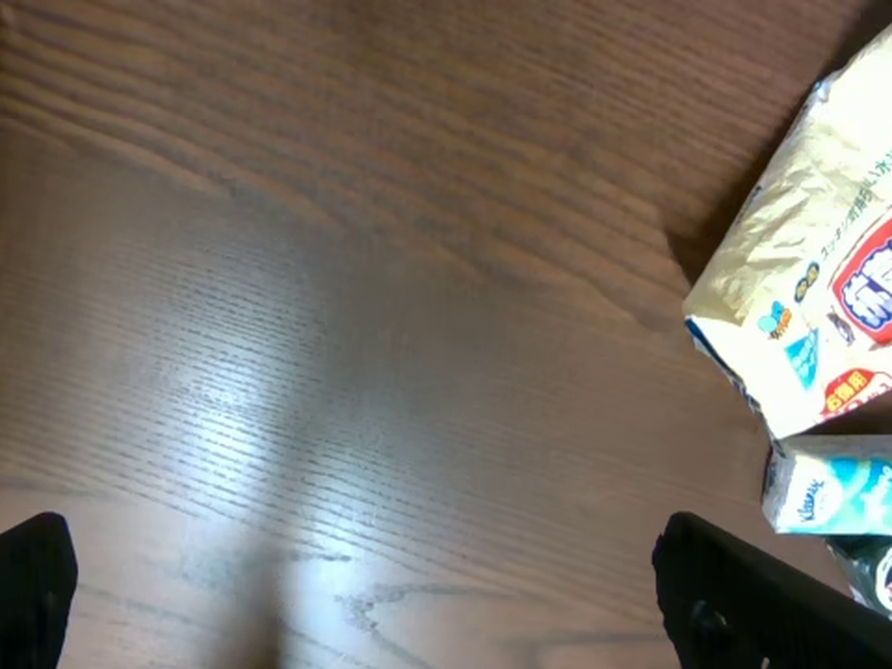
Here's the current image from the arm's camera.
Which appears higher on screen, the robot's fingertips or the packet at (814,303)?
the packet at (814,303)
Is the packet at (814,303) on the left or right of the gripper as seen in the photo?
right
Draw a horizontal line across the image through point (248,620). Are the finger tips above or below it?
above
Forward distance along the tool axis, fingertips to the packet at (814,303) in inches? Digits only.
6.8
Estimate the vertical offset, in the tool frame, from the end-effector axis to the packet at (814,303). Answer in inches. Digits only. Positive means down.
1.2
